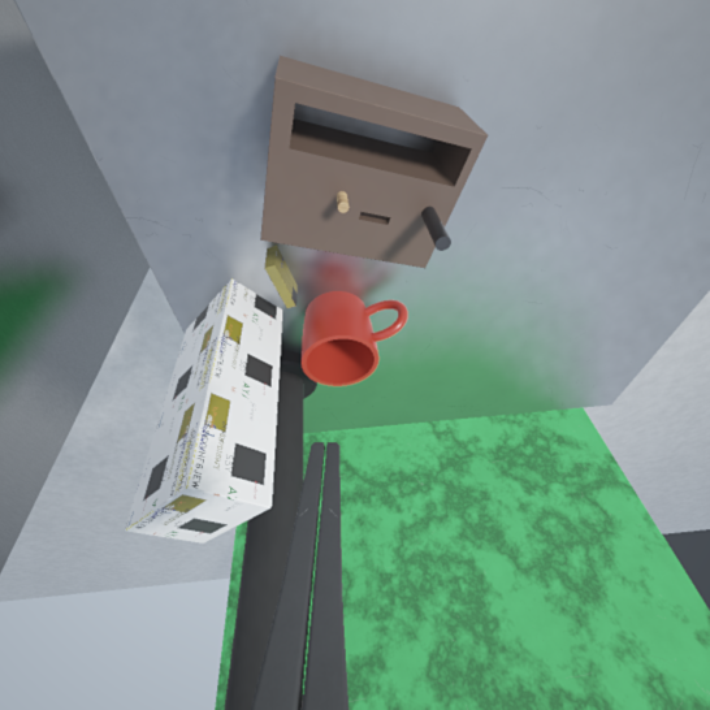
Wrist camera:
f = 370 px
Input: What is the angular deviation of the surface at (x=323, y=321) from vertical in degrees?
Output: 2
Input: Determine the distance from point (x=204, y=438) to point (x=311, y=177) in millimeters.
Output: 194
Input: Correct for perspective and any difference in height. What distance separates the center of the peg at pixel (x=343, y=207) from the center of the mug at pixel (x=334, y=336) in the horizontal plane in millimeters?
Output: 170
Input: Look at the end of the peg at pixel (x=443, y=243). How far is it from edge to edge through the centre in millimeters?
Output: 11
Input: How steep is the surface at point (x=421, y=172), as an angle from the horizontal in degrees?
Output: 90
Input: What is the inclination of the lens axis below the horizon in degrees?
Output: 42
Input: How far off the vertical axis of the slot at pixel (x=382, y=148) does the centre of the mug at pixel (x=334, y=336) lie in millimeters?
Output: 203
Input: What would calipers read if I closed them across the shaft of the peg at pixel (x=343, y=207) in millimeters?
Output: 7
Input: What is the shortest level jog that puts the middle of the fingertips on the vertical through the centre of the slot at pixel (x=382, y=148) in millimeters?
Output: 56
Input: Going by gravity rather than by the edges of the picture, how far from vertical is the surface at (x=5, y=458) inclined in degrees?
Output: 0
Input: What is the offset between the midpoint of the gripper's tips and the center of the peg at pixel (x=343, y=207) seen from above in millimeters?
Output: 19
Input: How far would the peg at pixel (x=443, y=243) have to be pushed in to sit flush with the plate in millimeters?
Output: 43
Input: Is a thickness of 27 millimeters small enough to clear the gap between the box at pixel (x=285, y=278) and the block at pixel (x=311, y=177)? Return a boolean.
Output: true
